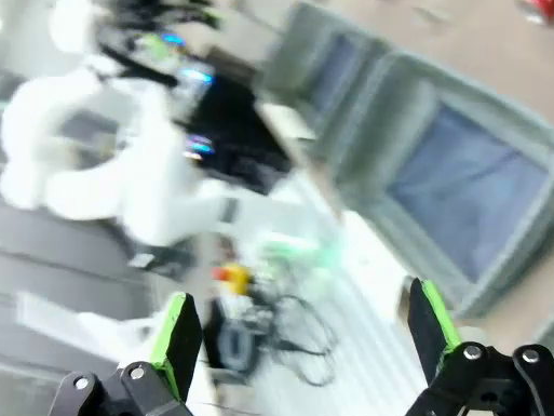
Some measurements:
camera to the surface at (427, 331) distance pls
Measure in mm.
123
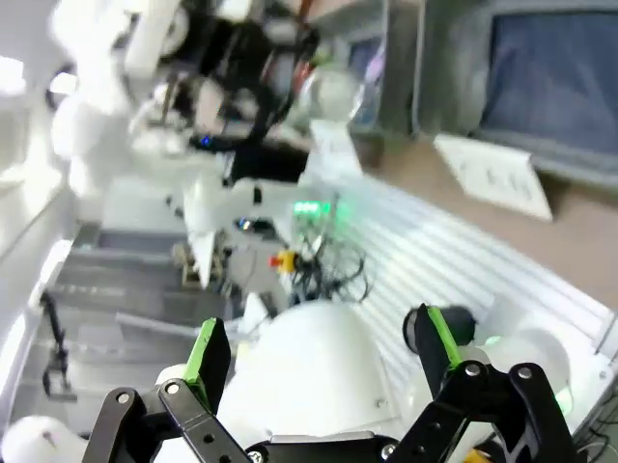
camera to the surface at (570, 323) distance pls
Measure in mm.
380
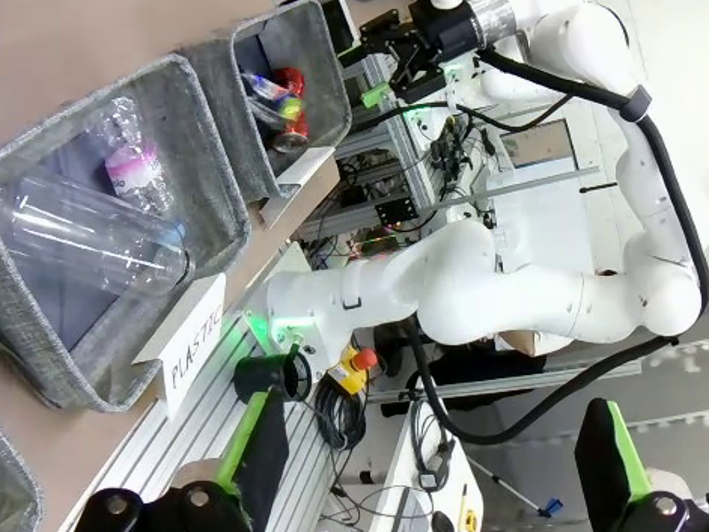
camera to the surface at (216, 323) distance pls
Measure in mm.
574
